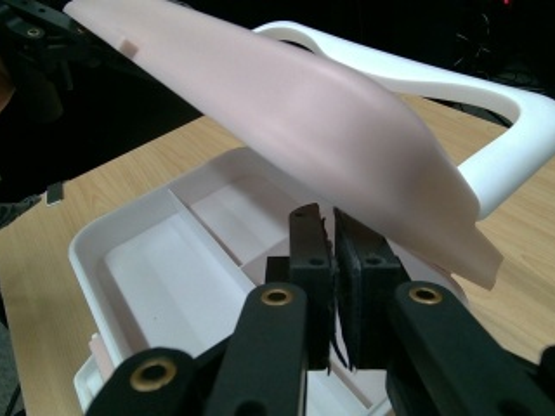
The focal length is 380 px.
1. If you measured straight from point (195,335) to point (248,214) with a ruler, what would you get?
Estimated: 102 mm.
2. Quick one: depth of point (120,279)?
I'd estimate 263 mm.
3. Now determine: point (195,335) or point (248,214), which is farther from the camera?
Point (248,214) lies farther out.
